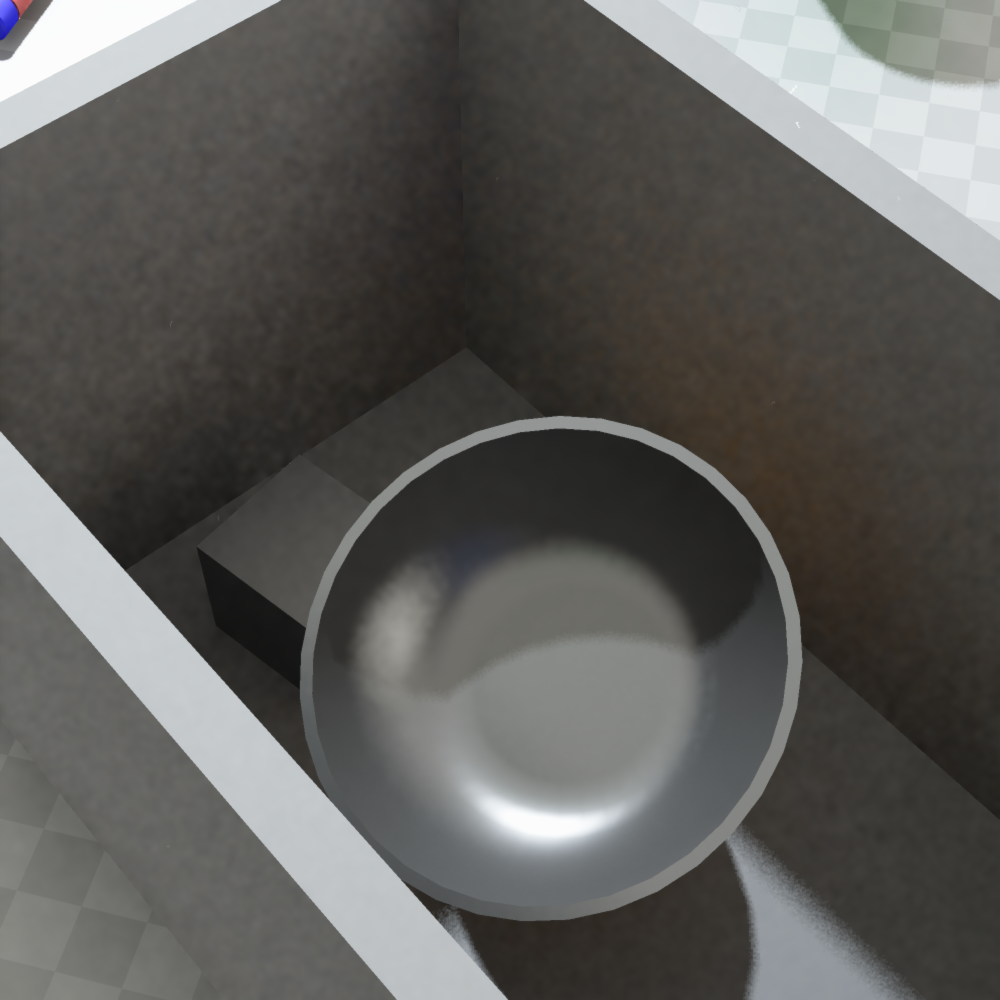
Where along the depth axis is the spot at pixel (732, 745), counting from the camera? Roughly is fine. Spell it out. three hundred ninety-two millimetres
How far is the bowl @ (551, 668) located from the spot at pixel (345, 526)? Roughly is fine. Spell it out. ninety-four millimetres
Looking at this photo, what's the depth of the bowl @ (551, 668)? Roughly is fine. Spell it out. four hundred eighteen millimetres
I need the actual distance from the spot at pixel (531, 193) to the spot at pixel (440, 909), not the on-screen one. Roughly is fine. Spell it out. one hundred ninety-five millimetres
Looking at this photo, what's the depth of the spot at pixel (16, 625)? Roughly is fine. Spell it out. three hundred seventy-nine millimetres
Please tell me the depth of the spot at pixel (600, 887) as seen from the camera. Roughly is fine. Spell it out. three hundred seventy-nine millimetres
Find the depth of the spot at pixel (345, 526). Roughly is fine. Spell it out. four hundred eighty-eight millimetres
